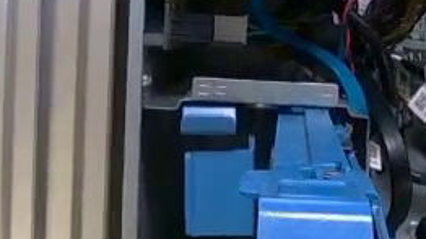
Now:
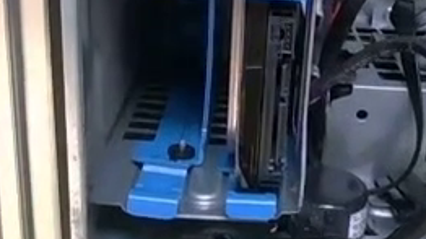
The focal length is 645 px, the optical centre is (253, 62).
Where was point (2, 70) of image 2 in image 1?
out of view
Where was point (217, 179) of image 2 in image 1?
out of view
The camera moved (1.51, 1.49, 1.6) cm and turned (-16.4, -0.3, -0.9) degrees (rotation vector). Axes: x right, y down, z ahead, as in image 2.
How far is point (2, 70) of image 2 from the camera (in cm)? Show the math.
In image 1: out of view, so can't triangulate
Estimated depth ≈ 35.5 cm
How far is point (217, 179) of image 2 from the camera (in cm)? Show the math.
In image 1: out of view, so can't triangulate
Estimated depth ≈ 22.5 cm
